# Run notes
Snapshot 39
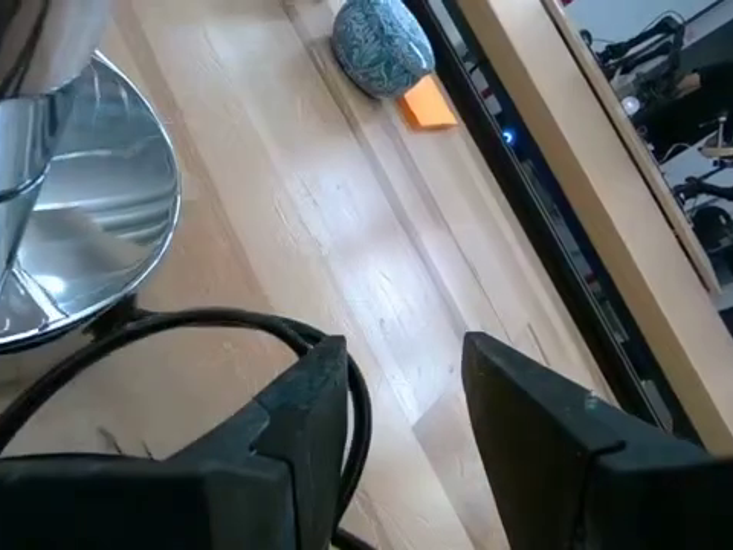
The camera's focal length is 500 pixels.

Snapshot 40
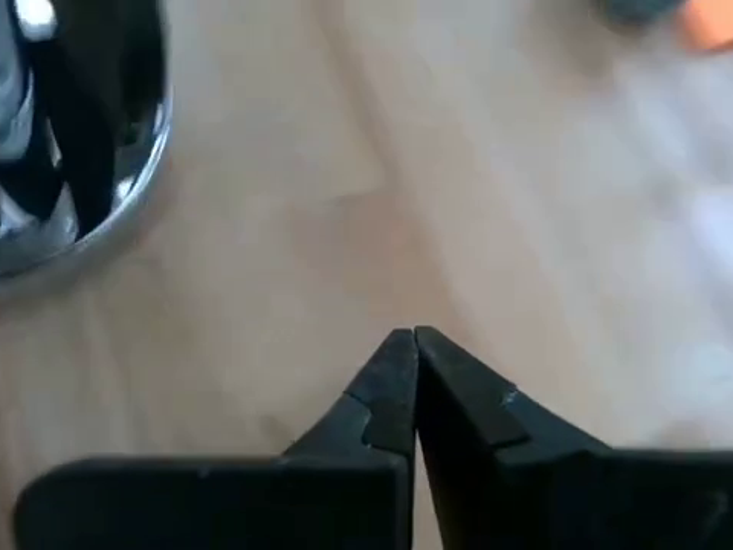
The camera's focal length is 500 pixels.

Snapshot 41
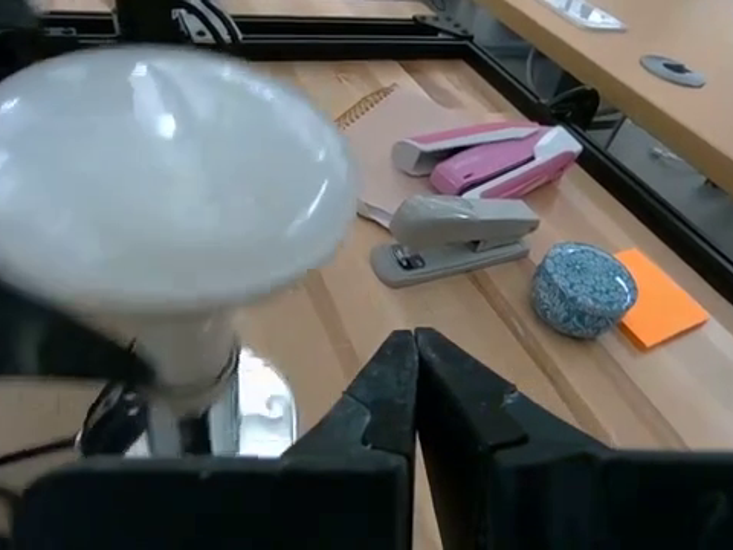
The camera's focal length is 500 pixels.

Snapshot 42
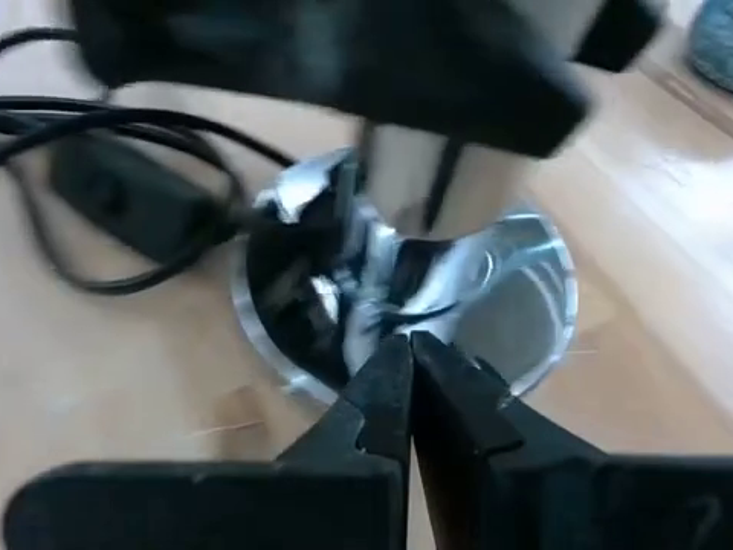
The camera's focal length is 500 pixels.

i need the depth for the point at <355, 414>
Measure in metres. 0.068 meters
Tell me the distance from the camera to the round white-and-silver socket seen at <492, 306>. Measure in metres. 0.146 meters
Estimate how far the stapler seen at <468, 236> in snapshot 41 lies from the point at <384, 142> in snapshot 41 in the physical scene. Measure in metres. 0.138 meters
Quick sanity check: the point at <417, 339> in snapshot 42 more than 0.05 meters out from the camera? yes
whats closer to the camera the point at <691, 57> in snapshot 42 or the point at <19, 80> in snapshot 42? the point at <19, 80> in snapshot 42
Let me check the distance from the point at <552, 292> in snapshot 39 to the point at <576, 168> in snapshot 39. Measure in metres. 0.140 meters
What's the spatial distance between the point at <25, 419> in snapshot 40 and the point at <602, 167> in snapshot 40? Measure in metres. 0.204 meters
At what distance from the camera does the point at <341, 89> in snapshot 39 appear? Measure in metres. 0.280 meters
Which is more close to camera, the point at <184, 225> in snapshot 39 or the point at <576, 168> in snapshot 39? the point at <184, 225> in snapshot 39
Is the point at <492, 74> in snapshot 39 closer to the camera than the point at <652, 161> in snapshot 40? no
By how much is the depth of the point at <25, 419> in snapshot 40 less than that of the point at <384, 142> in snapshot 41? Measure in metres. 0.314 meters
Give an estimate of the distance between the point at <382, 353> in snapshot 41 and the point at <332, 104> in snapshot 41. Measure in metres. 0.429 meters
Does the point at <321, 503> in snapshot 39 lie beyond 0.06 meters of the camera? yes
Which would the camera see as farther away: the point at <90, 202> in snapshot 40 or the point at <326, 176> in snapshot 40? the point at <326, 176> in snapshot 40
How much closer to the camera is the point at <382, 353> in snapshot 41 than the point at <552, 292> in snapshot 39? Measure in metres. 0.309 meters
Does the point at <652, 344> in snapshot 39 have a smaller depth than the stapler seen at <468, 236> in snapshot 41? no
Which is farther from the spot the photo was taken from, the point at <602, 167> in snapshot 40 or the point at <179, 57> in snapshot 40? the point at <602, 167> in snapshot 40
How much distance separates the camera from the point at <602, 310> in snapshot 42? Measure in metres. 0.162 meters
